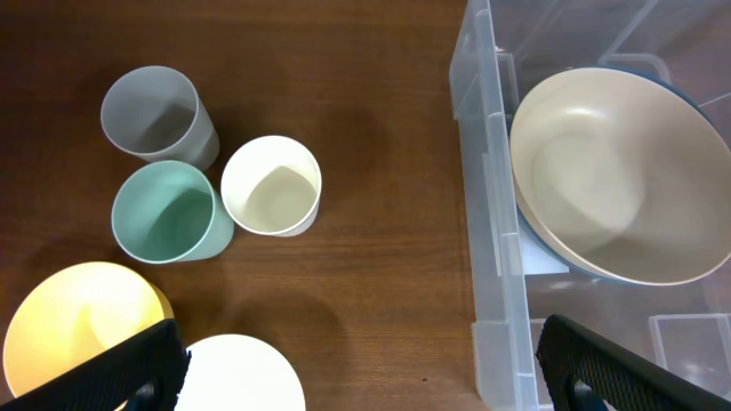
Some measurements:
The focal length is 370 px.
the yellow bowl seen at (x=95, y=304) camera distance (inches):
13.0
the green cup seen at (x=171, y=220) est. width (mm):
79
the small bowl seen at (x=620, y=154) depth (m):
0.358
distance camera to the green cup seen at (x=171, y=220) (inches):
13.4
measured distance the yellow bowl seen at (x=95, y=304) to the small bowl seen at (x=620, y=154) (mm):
511
